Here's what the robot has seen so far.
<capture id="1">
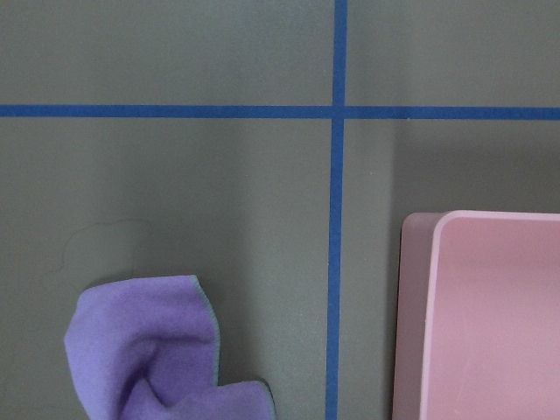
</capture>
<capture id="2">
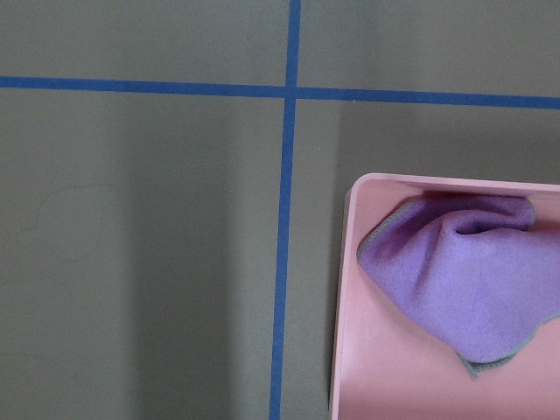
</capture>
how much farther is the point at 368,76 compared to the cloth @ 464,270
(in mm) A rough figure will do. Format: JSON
{"estimate_mm": 55}
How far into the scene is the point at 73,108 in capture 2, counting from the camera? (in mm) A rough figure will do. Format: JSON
{"estimate_mm": 367}
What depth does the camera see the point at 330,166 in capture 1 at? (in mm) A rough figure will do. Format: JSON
{"estimate_mm": 329}
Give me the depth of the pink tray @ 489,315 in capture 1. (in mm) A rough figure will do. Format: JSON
{"estimate_mm": 330}
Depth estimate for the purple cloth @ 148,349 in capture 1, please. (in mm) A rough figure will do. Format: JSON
{"estimate_mm": 315}
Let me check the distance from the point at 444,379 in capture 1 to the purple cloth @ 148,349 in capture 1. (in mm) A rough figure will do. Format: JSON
{"estimate_mm": 242}
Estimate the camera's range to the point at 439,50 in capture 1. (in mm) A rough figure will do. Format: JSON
{"estimate_mm": 321}
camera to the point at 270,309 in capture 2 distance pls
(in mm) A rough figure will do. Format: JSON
{"estimate_mm": 373}
